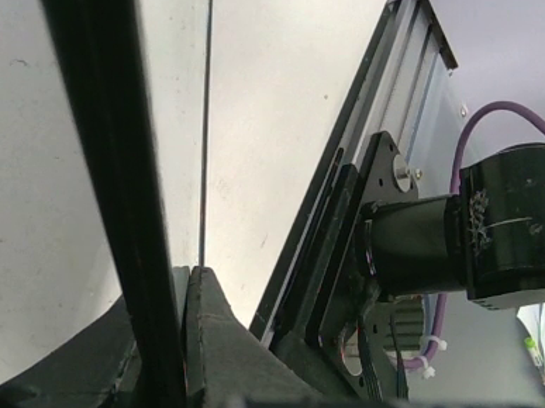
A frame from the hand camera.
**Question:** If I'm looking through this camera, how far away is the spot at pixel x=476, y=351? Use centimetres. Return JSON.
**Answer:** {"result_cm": 58.4}

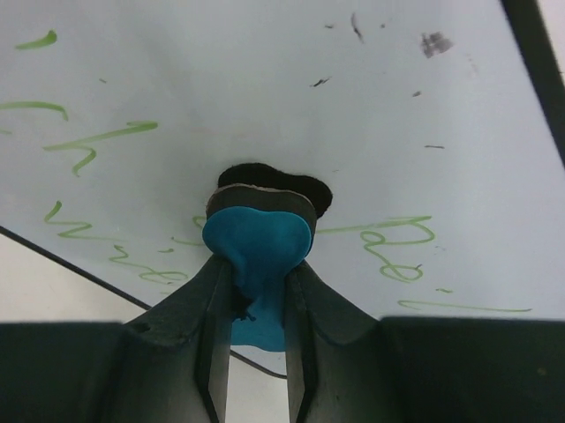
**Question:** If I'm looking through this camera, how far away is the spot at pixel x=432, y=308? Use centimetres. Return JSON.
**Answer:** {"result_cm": 17.2}

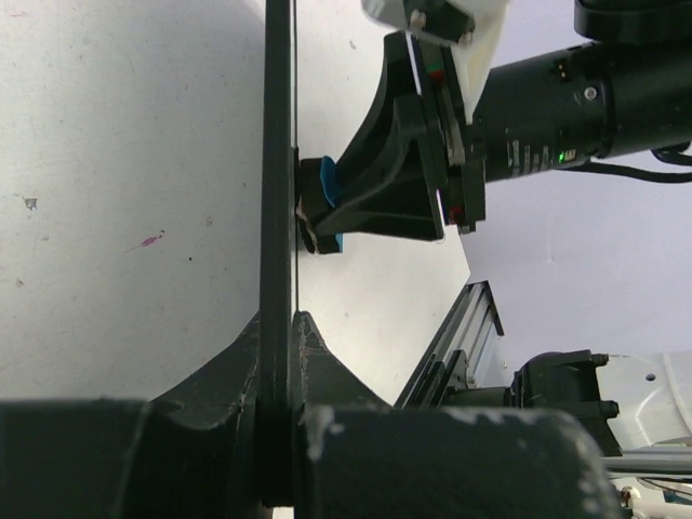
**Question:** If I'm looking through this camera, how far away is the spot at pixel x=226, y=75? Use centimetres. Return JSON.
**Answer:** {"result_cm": 28.9}

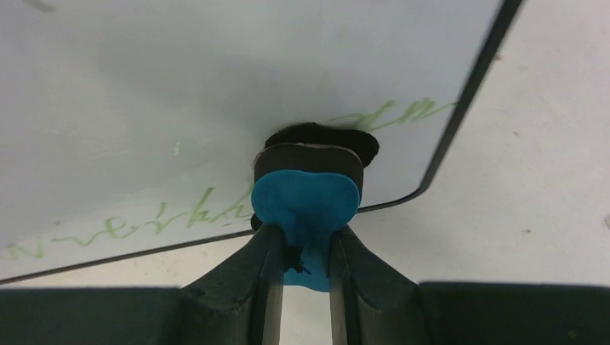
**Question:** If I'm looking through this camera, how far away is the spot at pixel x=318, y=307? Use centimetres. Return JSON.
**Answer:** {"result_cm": 22.7}

